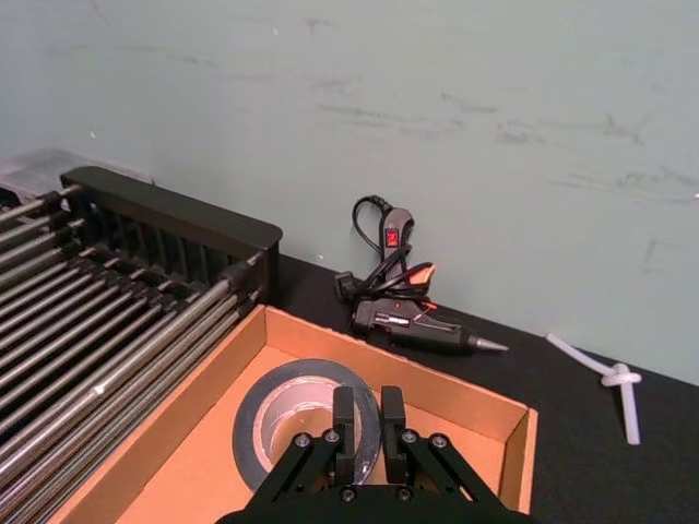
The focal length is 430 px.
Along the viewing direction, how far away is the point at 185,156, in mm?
Roughly 437 mm.

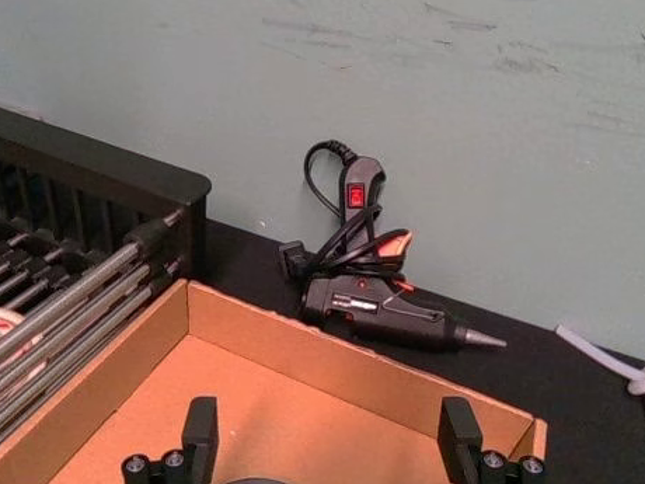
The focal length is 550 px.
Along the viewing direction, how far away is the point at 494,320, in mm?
Roughly 373 mm.

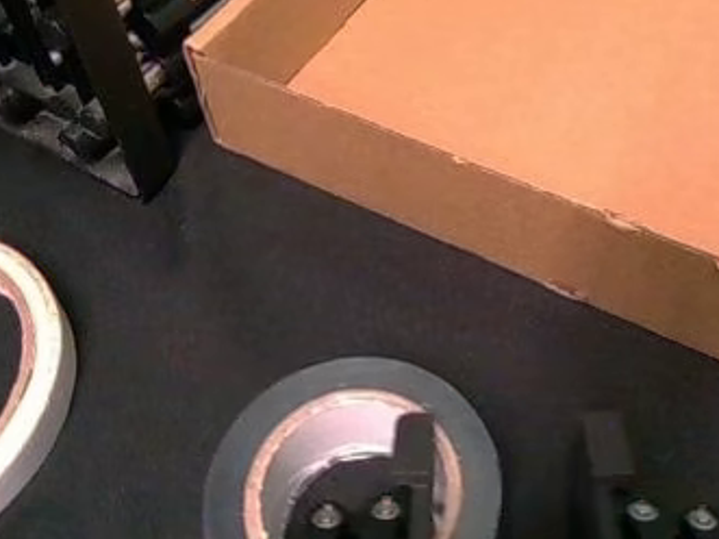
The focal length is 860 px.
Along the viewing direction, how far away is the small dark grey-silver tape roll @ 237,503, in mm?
Roughly 192 mm.

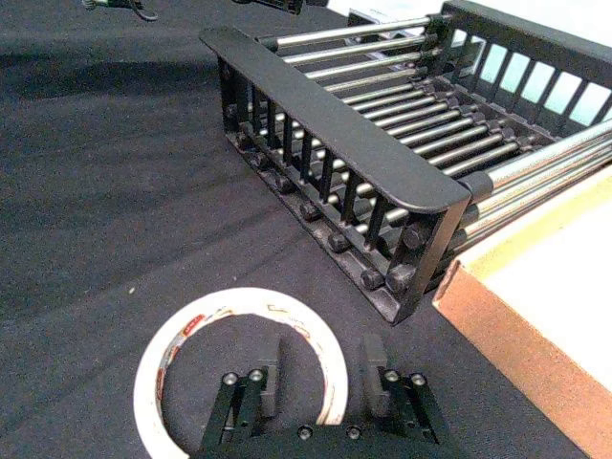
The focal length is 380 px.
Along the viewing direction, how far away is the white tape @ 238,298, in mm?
Roughly 197 mm.

